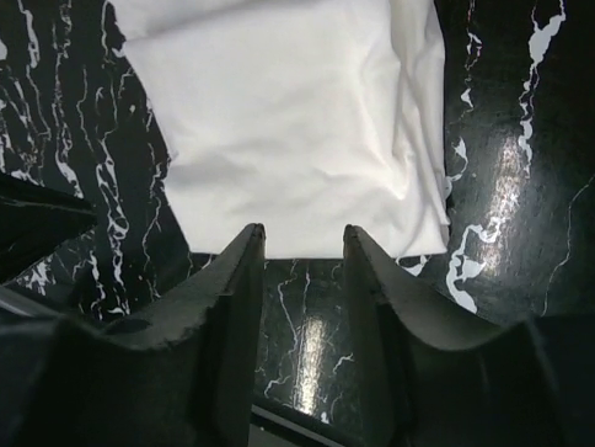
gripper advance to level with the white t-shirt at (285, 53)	0.180 meters
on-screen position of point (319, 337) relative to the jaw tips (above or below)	below
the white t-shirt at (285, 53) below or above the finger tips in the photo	above
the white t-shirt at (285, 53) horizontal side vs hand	left
